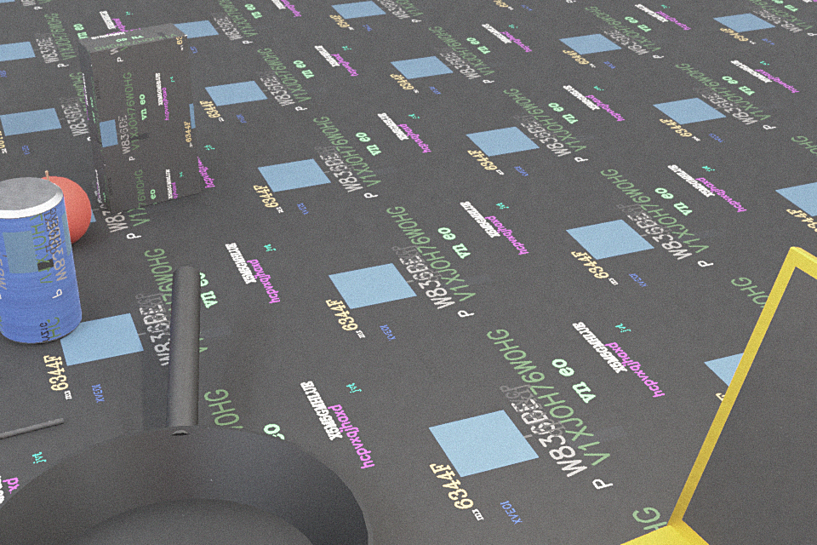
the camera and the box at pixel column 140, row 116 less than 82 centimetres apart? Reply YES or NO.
NO
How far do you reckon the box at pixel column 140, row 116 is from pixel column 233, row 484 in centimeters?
~46.2 centimetres
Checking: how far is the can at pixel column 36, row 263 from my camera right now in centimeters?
~96.7 centimetres
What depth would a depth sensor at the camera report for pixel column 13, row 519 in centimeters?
~77.4 centimetres
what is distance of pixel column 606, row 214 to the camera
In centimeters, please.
~120.7 centimetres
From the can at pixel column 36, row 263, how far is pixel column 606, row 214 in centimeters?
~53.9 centimetres
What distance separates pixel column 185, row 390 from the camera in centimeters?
~86.7 centimetres
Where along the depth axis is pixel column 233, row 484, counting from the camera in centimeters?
~83.7 centimetres
